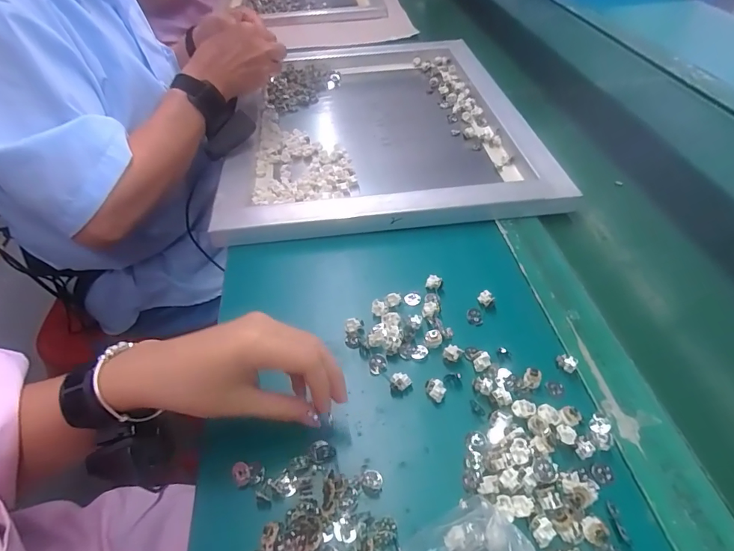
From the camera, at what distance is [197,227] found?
0.632 metres

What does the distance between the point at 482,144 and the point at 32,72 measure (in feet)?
1.701

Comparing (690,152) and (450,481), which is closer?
(450,481)

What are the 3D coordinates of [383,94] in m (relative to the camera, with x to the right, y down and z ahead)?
(0.029, -0.318, 0.751)

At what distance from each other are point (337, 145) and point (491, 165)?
0.211 metres

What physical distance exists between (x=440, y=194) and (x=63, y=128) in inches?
15.12

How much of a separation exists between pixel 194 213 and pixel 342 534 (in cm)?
47.9

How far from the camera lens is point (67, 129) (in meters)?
0.407

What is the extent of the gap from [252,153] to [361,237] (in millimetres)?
210

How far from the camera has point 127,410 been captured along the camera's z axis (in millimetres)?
288

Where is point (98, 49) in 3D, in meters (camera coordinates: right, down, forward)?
(-0.284, -0.239, 0.452)

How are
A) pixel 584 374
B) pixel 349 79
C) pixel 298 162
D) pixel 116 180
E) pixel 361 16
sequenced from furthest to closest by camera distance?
pixel 361 16 → pixel 349 79 → pixel 298 162 → pixel 116 180 → pixel 584 374

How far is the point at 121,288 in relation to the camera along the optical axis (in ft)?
2.027

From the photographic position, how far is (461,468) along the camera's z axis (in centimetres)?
30.7

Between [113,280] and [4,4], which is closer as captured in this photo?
[4,4]

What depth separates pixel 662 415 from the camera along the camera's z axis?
329 millimetres

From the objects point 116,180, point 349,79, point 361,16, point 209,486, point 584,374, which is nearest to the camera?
point 209,486

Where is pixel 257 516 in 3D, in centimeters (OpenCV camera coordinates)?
(-7.5, 16.5, 29.3)

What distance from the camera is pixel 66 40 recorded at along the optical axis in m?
0.415

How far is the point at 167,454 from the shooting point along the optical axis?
29.0 centimetres

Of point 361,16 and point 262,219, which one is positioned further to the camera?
point 361,16

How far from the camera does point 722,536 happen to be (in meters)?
0.272

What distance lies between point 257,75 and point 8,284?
1.534m
